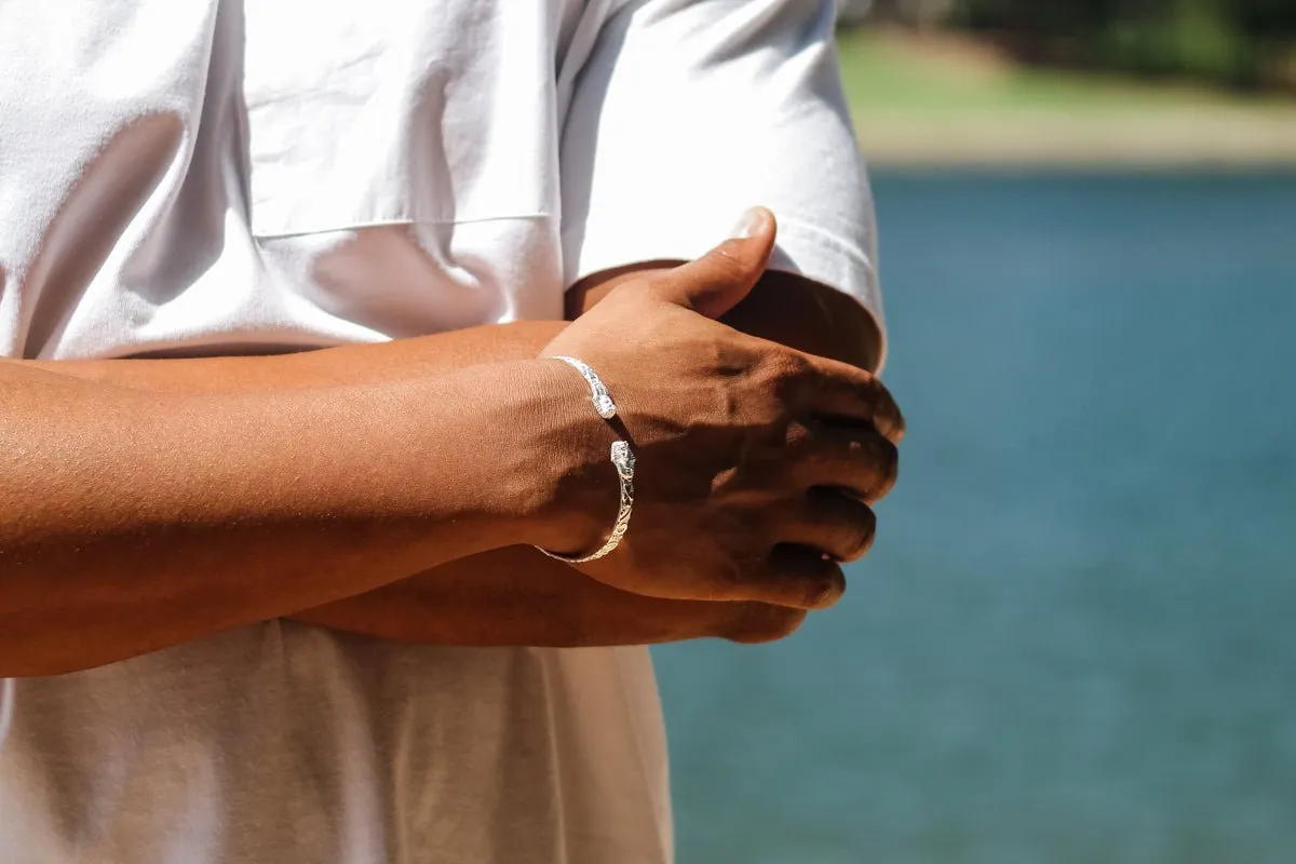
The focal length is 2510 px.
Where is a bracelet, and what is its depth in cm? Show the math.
Location: (618, 460)
Edges: (592, 369), (610, 551)
Span in pixels = √((610 - 592)² + (551 - 369)²) = 183 px
Physical span ≈ 5.7 cm
Depth = focal length × physical span / span in pixels = 2510 × 5.7 / 183 = 78.2 cm
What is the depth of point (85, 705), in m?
0.817
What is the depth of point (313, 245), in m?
0.828
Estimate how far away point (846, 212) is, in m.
0.869
